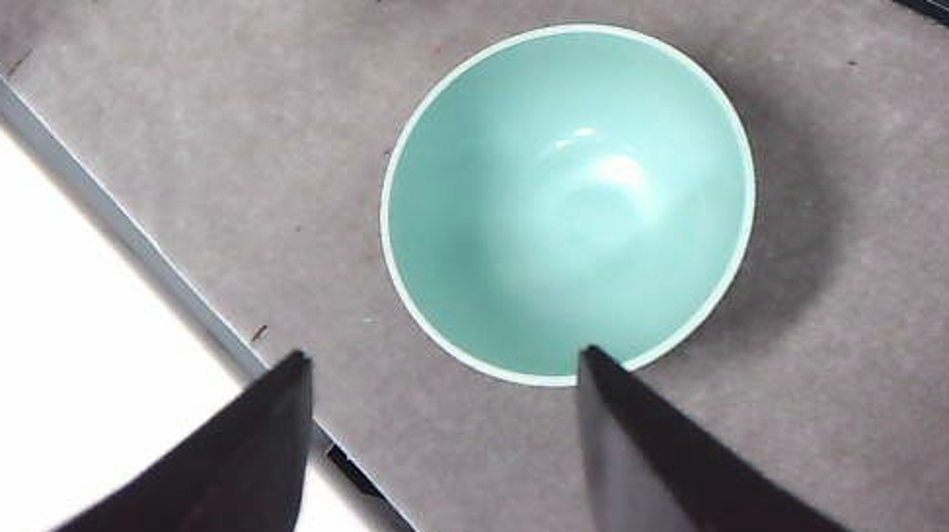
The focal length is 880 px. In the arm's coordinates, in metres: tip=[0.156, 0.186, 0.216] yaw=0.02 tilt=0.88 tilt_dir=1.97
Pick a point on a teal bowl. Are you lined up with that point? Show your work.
Teal bowl: pixel (569, 188)
Going straight down, the gripper lands at: (679, 491)
Offset right in the image ≈ -0.027 m
Offset up in the image ≈ 0.105 m
Image right, in the arm's axes = (cos(yaw), sin(yaw)) = (cos(0.02), sin(0.02)) = (1.000, 0.020)
Image up, in the arm's axes = (-sin(yaw), cos(yaw)) = (-0.020, 1.000)
Move = offset right × image right + offset up × image up = -0.027 × (1.000, 0.020) + 0.105 × (-0.020, 1.000) = (-0.029, 0.104) m
Target = tip + move = (0.156, 0.186) + (-0.029, 0.104) = (0.127, 0.290) m
Distance to move = √((-0.029)² + 0.104²) = 0.108 m
Lined up (within 0.02 m)? 0.108 ≥ 0.02, so no
